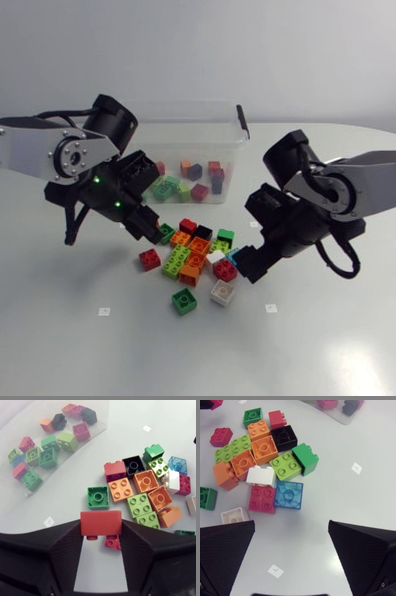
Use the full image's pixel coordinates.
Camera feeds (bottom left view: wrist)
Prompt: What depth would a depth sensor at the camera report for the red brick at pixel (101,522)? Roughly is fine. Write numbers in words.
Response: Ten centimetres

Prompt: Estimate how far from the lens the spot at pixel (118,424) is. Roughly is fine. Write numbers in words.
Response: Twenty-four centimetres

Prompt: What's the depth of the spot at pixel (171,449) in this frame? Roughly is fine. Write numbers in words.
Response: Twenty-one centimetres

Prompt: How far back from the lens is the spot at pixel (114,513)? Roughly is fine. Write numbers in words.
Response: Ten centimetres

